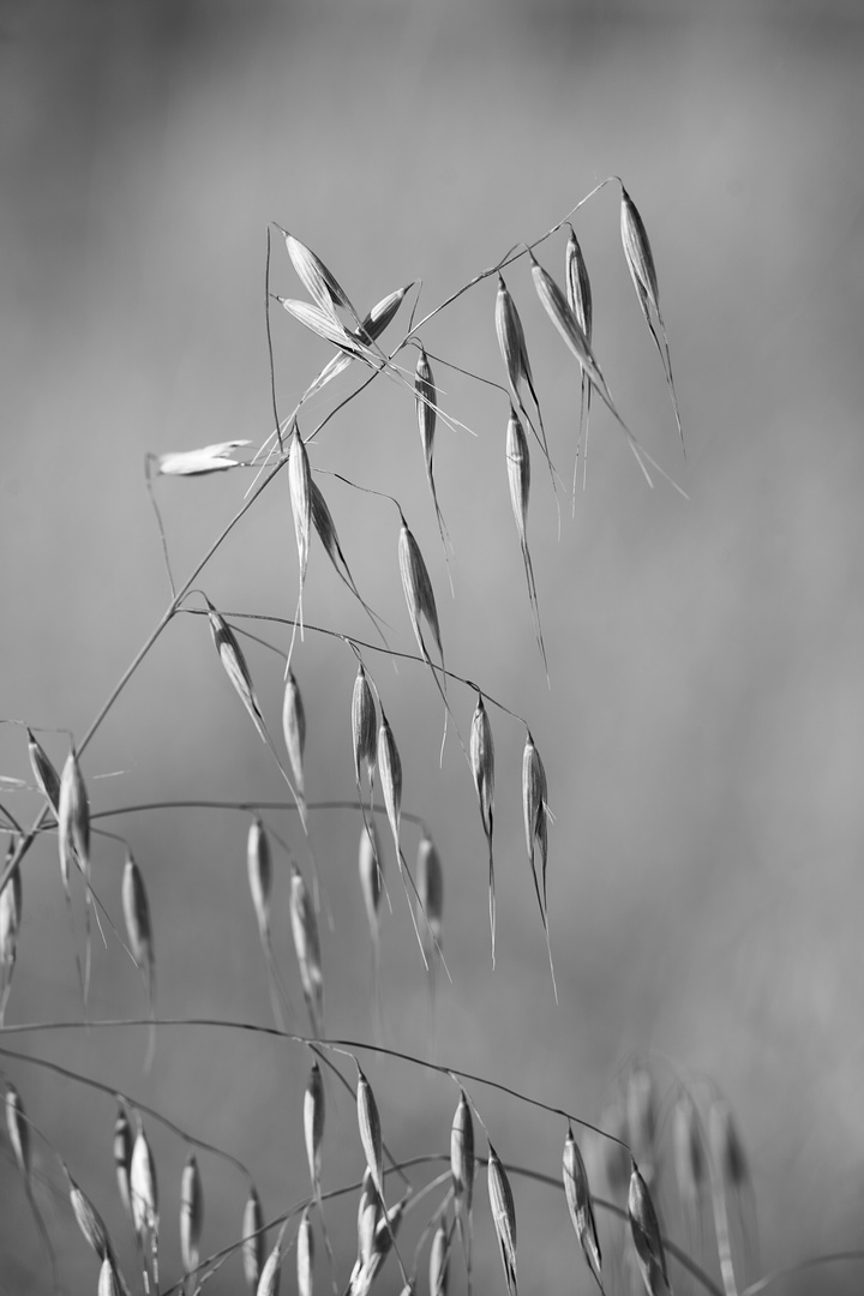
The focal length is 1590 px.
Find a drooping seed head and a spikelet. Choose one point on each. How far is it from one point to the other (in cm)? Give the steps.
Drooping seed head: pixel (72, 819), depth ≈ 23.2 cm
Spikelet: pixel (647, 286), depth ≈ 24.5 cm
Gap in the image plane ≈ 11.8 cm
Depth gap = 24.5 − 23.2 = 1.3 cm
Distance = √(gap in the image plane² + depth gap²) = √(11.8² + 1.3²) = 11.9 cm
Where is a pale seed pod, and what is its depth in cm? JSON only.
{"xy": [307, 948], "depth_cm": 29.3}
